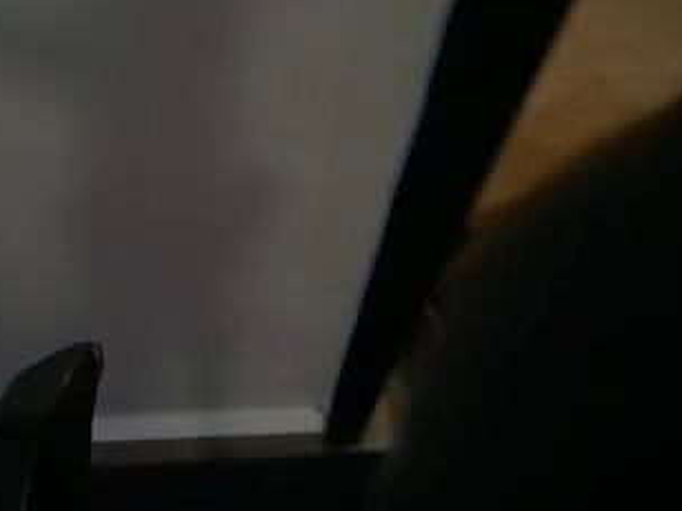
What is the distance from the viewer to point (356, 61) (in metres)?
0.333

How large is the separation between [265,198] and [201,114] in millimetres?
71

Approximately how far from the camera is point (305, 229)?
436 mm

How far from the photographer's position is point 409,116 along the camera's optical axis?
0.368 m

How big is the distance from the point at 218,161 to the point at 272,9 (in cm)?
9.1

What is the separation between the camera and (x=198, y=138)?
360mm

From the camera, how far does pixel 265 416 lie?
0.674 metres

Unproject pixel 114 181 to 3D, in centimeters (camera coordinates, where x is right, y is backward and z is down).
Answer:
(-9.7, -37.7, -3.2)

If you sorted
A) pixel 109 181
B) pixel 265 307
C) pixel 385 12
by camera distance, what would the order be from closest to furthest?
pixel 385 12 → pixel 109 181 → pixel 265 307

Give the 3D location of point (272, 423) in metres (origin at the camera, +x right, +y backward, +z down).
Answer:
(-0.053, -0.681, 0.124)

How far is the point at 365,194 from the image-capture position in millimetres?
416

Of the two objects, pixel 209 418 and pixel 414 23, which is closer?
pixel 414 23

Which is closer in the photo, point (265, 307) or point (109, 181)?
point (109, 181)

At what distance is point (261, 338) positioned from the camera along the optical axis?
549mm

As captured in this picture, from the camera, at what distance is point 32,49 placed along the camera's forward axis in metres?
0.298

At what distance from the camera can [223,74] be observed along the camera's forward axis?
327 mm

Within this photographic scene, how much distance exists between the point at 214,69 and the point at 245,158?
0.061 m

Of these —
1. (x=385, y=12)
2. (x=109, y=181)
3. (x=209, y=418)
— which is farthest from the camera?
(x=209, y=418)

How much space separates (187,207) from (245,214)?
0.028m

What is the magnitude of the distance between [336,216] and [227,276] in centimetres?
7.5

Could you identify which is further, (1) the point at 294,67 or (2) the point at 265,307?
(2) the point at 265,307

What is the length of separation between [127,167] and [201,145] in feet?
0.111

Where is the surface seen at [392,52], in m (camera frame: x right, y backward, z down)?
(0.018, -0.331, -0.074)
